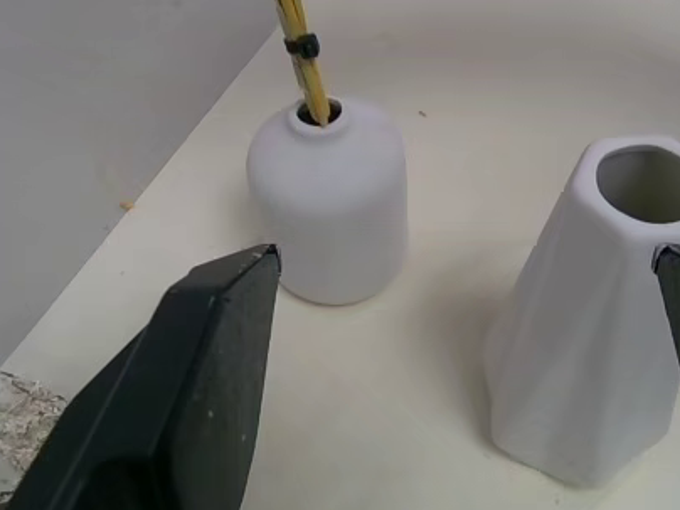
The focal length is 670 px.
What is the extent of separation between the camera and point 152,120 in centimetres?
42.3

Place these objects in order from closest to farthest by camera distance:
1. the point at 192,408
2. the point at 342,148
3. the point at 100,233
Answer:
the point at 192,408 < the point at 342,148 < the point at 100,233

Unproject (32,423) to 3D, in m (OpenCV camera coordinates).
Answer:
(-0.117, 0.064, 0.266)

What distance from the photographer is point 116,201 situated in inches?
15.13

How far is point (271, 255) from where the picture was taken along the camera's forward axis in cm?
9.8

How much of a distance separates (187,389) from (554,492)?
0.765ft

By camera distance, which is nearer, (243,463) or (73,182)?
(243,463)

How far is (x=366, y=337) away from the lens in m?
0.31

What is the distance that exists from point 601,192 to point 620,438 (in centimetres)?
10.0

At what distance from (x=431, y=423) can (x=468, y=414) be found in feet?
0.05

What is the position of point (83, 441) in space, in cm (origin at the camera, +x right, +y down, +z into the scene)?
(-2.3, 1.7, 6.3)

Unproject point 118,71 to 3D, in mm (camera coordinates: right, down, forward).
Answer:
(-149, -125, 455)

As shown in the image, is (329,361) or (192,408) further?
(329,361)

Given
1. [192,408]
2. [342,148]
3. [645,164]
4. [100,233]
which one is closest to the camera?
[192,408]

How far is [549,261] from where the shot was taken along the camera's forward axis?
19.5 centimetres

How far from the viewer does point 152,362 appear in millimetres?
69

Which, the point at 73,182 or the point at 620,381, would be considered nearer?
the point at 620,381

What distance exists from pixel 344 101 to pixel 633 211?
5.16 inches

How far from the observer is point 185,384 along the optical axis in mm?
67

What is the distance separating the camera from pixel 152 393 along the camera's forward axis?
0.217 ft

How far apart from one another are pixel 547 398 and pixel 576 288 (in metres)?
0.06

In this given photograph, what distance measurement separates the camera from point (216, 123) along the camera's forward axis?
42.0 cm

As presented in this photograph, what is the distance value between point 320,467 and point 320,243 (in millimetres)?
93
